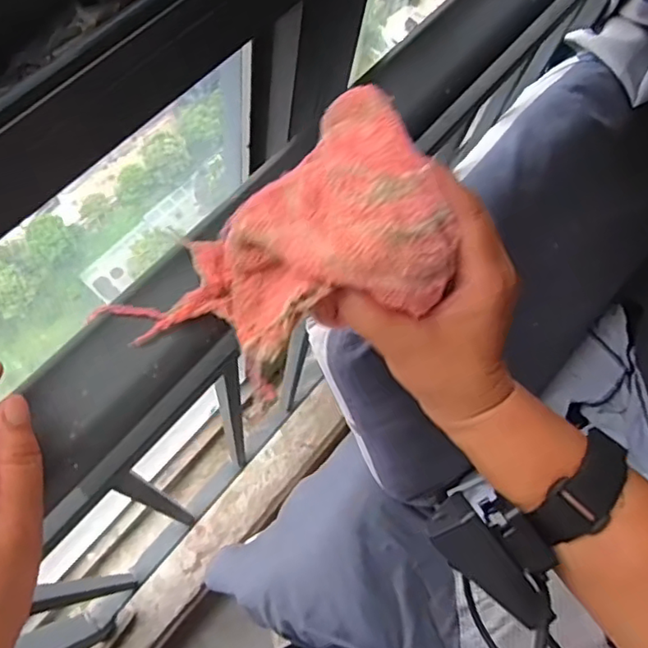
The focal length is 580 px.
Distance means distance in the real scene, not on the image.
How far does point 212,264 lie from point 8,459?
13.5cm

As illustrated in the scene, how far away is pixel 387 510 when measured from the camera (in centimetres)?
85.1

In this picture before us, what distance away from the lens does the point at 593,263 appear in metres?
0.95

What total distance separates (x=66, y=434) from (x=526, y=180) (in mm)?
621

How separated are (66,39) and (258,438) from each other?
932mm

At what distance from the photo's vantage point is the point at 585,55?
32.28 inches

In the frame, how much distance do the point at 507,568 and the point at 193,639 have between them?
40.53 inches

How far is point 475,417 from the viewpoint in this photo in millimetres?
319

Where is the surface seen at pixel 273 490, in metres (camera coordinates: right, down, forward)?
(-0.103, 0.329, 1.176)

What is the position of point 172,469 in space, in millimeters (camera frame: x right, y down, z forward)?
(-288, 273, 1095)

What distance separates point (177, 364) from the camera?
1.013 ft

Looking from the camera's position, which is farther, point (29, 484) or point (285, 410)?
point (285, 410)

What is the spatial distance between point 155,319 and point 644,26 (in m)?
0.82

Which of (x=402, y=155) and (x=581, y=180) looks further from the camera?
(x=581, y=180)

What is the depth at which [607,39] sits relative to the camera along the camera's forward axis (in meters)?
0.83

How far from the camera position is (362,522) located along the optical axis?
0.82 meters

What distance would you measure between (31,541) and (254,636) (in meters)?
1.04

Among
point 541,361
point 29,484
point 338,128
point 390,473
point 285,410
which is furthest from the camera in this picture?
point 285,410

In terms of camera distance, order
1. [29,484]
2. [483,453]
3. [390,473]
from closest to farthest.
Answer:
[29,484] < [483,453] < [390,473]

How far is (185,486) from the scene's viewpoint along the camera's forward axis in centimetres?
113.6

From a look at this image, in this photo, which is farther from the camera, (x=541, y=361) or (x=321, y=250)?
(x=541, y=361)

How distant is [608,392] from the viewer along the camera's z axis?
0.96 meters

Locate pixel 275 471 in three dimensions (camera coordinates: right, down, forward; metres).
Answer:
(-0.100, 0.293, 1.184)
